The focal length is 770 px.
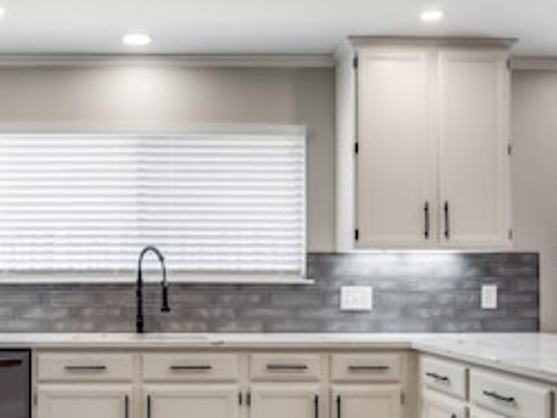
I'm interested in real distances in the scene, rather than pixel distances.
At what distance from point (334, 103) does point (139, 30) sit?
115 cm

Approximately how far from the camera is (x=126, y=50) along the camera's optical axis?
4066 millimetres

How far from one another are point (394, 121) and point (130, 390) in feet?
6.13

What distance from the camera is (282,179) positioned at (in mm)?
4279

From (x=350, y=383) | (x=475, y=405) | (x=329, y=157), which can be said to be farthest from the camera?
(x=329, y=157)

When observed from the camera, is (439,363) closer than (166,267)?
Yes

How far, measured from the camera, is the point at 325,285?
13.8 feet

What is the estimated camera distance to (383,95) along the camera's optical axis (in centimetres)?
403

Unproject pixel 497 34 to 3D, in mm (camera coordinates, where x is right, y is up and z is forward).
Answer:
(1052, 838, 4062)

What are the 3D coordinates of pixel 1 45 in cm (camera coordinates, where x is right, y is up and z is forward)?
(-143, 84, 391)

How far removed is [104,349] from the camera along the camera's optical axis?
3440 mm

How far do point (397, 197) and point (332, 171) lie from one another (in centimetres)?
46

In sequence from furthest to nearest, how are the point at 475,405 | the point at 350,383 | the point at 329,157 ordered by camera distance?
the point at 329,157, the point at 350,383, the point at 475,405

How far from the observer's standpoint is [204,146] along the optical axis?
167 inches

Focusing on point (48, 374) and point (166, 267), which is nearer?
point (48, 374)

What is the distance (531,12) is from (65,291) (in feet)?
8.62

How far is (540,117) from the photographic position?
451cm

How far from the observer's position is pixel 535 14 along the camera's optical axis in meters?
3.80

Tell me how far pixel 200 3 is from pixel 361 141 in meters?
1.08

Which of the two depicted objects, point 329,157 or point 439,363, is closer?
point 439,363

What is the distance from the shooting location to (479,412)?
2937 mm

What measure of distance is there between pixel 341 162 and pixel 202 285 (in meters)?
0.98

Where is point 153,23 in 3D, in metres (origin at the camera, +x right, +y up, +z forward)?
(-0.60, 0.86, 3.67)
